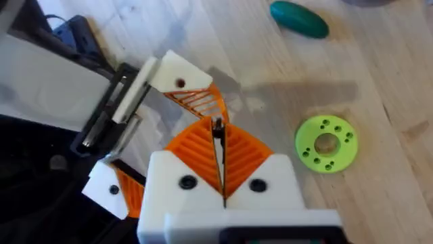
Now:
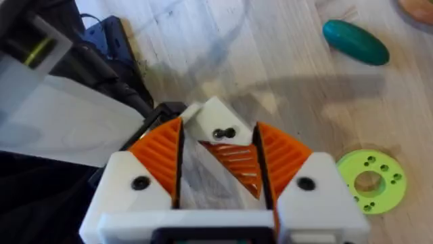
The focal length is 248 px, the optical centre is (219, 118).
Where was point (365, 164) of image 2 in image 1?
[321, 127]
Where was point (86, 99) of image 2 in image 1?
[49, 66]
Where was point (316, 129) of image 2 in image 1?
[276, 101]
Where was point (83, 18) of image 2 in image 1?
[49, 19]
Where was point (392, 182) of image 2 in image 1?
[346, 141]
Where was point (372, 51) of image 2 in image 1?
[314, 24]
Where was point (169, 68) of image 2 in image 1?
[136, 60]
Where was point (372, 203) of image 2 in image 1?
[331, 162]
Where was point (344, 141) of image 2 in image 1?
[301, 110]
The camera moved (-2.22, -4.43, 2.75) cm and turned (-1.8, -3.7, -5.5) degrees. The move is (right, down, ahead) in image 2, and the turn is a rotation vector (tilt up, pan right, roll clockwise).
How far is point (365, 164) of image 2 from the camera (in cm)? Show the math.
In image 1: (321, 127)
Lens distortion: small
With the camera's turn undone = (321, 127) rotated by (1.8, 3.7, 5.5) degrees = (339, 130)
Disparity in y = 130 - 164 = -34 px
Pixels from centre = 130 - 118 = 12 px
Depth = (focal length · move down - pixels from centre · move ahead) / disparity = (248 · (-4.43) - 12 · 2.75) / (-34) = (-1098.64 - 33) / (-34) = -1131.64 / (-34) = 33.3 cm
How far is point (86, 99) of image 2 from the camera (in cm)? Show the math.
In image 1: (49, 66)
Lens distortion: small
With the camera's turn undone = (49, 66) rotated by (1.8, 3.7, 5.5) degrees = (76, 45)
Disparity in y = 45 - 99 = -54 px
Pixels from centre = 45 - 118 = -73 px
Depth = (focal length · move down - pixels from centre · move ahead) / disparity = (248 · (-4.43) - (-73) · 2.75) / (-54) = (-1098.64 - (-200.75)) / (-54) = -897.89 / (-54) = 16.6 cm
